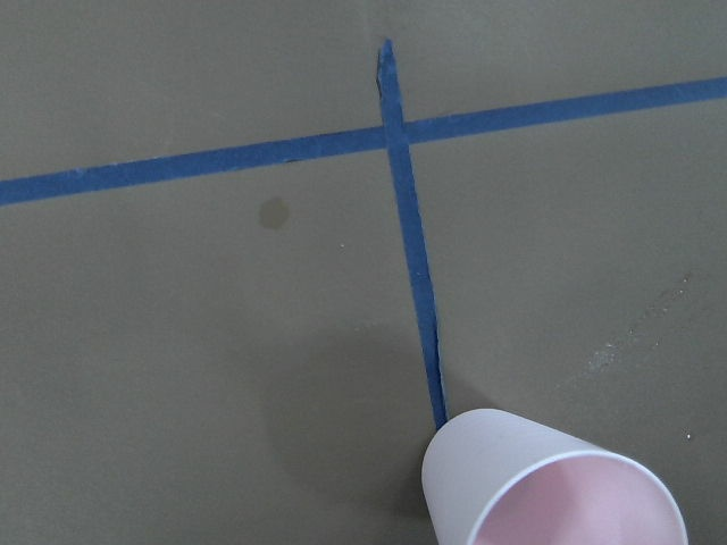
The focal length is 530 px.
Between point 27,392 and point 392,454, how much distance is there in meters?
0.157

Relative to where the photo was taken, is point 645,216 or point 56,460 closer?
point 56,460

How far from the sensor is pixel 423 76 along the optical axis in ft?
0.783

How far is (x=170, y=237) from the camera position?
0.737ft

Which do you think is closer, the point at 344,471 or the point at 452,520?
the point at 452,520

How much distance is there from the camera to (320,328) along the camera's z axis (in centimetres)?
23.5

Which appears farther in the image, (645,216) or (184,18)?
(645,216)

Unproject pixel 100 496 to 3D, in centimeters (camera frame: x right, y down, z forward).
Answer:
(-11.2, 9.4, 22.3)

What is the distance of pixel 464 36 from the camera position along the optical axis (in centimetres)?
24.1

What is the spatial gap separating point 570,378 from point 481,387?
0.045 meters

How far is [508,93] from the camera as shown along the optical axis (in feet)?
0.803

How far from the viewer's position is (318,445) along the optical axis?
0.236 m

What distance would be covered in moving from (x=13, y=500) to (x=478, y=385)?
0.206 meters

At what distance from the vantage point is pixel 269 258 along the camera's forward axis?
23.1cm

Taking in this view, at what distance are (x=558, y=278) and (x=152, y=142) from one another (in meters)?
0.192

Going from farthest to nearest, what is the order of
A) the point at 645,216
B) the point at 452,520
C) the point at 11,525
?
the point at 645,216
the point at 11,525
the point at 452,520

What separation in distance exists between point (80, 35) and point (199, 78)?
0.165 feet

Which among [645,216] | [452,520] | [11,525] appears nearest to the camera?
[452,520]

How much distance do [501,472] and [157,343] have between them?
5.79 inches

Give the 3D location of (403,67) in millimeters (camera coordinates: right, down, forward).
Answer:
(18, -94, 237)

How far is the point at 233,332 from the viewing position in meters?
0.229

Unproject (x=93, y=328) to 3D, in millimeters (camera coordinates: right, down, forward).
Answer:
(-113, 22, 221)

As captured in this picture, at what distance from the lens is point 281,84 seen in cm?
23.0
